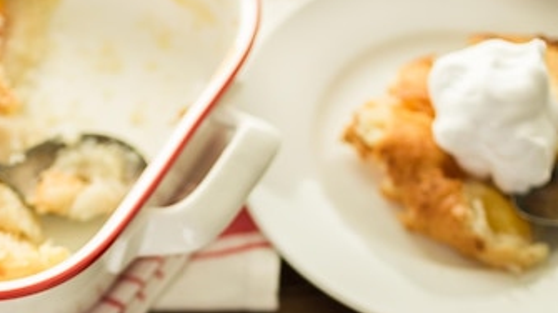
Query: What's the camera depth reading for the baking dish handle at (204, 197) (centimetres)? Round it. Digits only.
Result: 70
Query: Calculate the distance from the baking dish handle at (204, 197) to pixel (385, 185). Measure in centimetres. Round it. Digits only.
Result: 12
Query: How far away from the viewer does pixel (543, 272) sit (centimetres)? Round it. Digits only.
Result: 76
